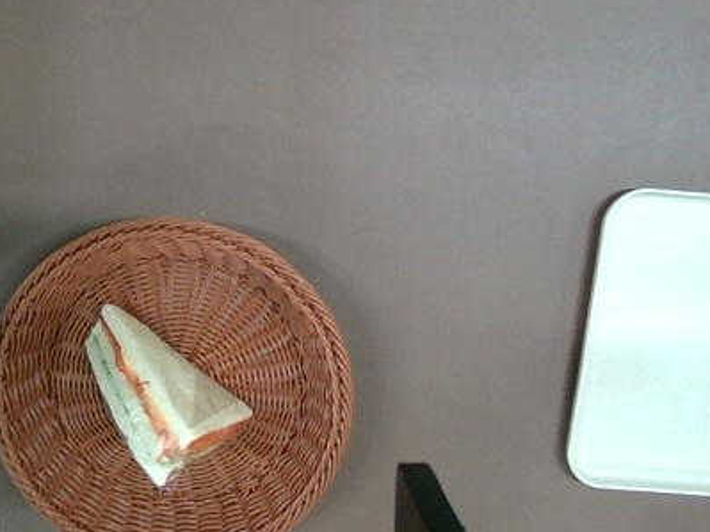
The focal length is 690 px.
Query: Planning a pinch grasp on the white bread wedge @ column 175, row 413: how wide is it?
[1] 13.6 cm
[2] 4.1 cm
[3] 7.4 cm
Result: 3
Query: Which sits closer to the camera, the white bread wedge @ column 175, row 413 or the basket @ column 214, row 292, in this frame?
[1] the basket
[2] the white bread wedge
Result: 2
